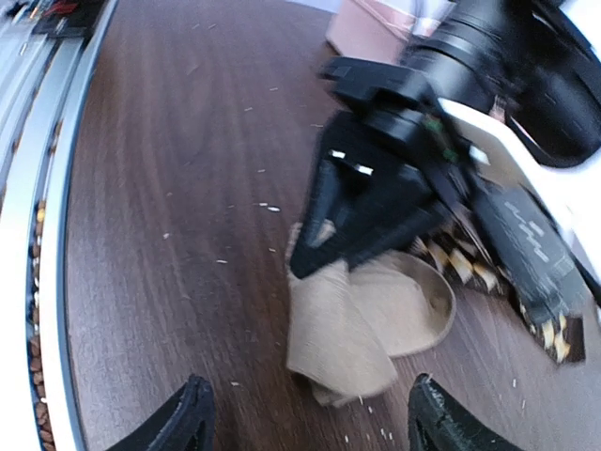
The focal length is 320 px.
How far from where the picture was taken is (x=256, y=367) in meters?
0.142

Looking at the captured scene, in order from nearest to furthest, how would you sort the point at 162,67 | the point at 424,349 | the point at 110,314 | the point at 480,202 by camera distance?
the point at 480,202 < the point at 110,314 < the point at 424,349 < the point at 162,67

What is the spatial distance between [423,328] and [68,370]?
0.201 meters

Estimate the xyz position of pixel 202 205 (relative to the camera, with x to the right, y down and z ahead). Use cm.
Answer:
(-6.1, -1.1, 18.2)

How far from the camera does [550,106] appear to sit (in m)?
0.133

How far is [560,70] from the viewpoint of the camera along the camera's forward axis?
125 millimetres

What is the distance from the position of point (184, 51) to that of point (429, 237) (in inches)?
11.27

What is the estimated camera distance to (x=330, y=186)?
0.163 m

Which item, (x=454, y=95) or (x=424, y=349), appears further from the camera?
(x=424, y=349)

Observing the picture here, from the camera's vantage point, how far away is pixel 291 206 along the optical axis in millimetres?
208

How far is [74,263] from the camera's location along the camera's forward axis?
131mm

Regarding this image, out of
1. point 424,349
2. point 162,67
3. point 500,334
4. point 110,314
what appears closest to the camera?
point 110,314

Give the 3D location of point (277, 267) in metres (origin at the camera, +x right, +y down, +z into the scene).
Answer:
(-0.016, 0.025, 0.179)

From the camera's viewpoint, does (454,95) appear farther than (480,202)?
Yes

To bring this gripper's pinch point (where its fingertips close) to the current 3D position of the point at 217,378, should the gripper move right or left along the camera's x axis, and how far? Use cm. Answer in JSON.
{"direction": "left", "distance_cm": 4.2}

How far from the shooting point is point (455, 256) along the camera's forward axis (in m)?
0.239

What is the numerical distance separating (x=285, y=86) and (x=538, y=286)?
0.916ft

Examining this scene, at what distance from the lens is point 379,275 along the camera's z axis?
0.195 meters

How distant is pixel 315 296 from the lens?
14.4 cm

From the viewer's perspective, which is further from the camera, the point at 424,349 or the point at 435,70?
the point at 424,349

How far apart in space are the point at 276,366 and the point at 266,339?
15 millimetres

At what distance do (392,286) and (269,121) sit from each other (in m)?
0.160

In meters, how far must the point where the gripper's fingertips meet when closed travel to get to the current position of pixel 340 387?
0.023

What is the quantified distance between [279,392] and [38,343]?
4.65 inches

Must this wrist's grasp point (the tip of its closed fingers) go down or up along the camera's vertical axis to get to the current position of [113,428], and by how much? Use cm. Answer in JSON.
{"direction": "down", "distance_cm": 3.3}

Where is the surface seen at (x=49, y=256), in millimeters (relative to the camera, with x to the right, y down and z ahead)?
(-130, 17, 125)

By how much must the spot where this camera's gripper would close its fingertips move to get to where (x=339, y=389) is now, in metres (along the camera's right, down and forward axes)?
(0.011, 0.009, 0.018)
